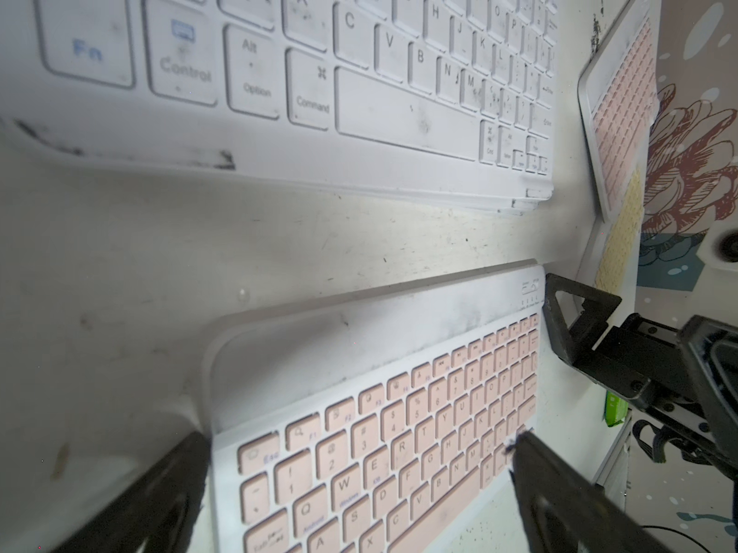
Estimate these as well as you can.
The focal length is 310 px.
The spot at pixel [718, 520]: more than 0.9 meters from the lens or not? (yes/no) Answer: No.
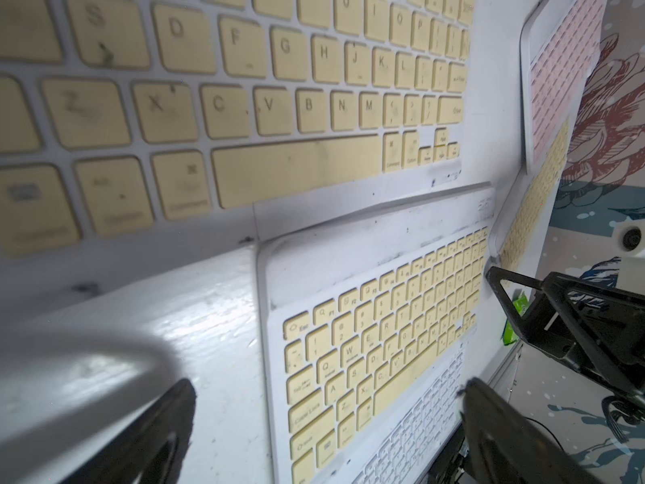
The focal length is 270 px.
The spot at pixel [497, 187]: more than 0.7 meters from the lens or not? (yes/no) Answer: No.
